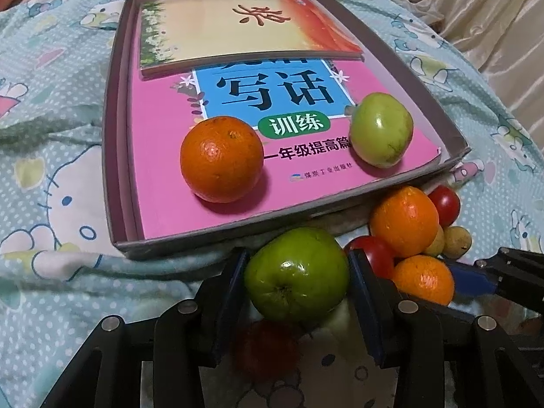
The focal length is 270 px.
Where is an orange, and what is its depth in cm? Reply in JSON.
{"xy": [222, 159], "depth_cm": 10.9}
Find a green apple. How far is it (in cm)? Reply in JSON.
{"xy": [296, 273], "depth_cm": 9.5}
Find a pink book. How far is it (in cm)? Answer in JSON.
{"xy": [166, 166], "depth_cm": 13.4}
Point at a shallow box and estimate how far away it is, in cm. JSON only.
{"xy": [109, 131], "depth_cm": 11.0}
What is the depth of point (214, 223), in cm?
12.5
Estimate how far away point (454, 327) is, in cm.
6.7
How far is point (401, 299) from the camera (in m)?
0.082
